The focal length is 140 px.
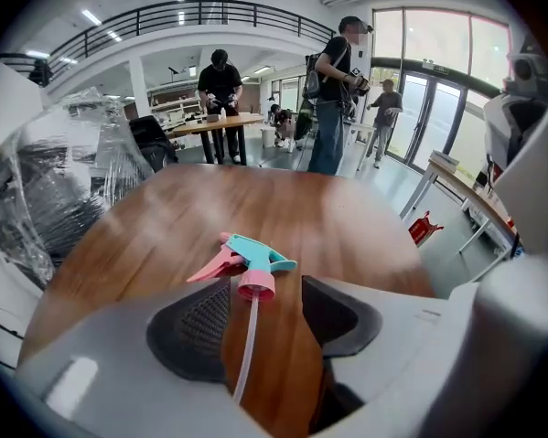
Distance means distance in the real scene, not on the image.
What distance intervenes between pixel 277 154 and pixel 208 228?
250.5 cm

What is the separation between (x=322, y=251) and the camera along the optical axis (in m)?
0.16

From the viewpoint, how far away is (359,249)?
6.50 inches

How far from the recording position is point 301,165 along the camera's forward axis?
6.804 feet

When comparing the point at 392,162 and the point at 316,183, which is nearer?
the point at 316,183

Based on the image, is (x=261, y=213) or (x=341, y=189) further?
(x=341, y=189)

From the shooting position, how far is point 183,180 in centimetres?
27.0

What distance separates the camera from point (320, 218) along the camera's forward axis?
204mm

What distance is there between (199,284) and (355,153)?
360.0 cm

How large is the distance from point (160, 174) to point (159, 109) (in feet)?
12.36

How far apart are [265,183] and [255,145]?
2.87 meters

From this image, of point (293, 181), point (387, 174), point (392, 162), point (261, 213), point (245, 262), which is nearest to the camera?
point (245, 262)

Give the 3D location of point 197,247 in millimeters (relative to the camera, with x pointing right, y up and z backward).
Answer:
(-95, -36, -156)

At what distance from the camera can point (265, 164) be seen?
2.04m

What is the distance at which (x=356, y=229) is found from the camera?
7.47 inches

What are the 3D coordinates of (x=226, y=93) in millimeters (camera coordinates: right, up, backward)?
(-563, 1517, -1241)

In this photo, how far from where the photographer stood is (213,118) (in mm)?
1072

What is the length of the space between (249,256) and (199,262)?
0.201 feet

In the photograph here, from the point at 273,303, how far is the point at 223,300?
5.6 cm

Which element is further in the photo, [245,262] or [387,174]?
[387,174]

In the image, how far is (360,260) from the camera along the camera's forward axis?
0.505ft

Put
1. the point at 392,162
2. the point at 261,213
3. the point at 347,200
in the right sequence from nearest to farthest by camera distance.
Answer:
the point at 261,213
the point at 347,200
the point at 392,162

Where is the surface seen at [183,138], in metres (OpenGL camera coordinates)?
(-2.279, 2.021, -2.750)
